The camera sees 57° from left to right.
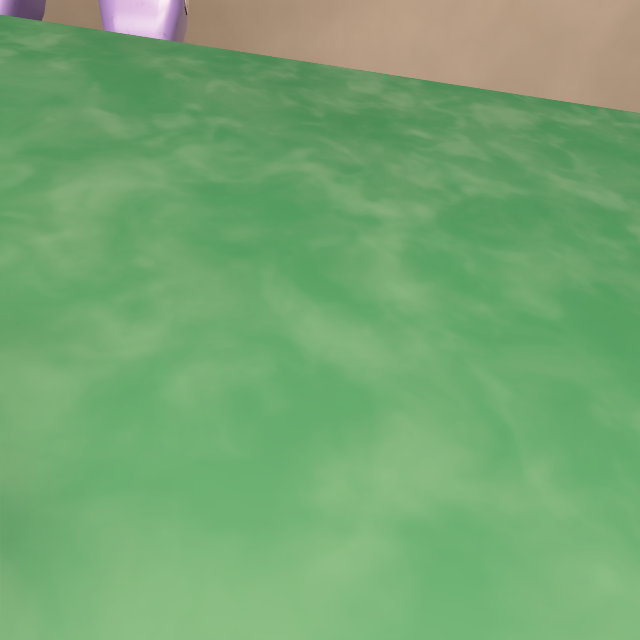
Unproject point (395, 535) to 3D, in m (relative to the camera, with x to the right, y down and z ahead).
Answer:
(0.020, 0.058, 0.159)

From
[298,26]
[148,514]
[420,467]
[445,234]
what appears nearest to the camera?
[148,514]

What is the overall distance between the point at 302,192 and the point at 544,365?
138mm

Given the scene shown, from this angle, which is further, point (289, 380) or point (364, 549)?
point (289, 380)

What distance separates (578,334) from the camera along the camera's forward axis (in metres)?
0.235

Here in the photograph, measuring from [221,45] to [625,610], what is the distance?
201.9cm

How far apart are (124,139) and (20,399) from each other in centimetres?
17.1

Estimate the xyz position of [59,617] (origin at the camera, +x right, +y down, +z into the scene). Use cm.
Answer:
(-5.8, 6.6, 13.2)

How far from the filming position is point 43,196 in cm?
25.2

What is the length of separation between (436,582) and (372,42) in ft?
6.483

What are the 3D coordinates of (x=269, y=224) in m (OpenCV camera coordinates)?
(-0.022, -0.042, 0.262)

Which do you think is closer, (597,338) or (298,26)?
(597,338)

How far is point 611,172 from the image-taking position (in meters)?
0.357

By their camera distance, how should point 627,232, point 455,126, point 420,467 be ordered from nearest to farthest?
point 420,467
point 627,232
point 455,126

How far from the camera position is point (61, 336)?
19.5 centimetres

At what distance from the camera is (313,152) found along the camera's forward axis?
0.320m

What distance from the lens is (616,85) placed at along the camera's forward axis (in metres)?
1.962

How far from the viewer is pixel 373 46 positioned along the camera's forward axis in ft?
6.192

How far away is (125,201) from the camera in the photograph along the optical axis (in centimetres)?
25.9

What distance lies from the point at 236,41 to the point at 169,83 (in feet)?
5.580

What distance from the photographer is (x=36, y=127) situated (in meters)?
0.296

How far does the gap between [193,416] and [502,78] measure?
2056mm

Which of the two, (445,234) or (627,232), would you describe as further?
(627,232)
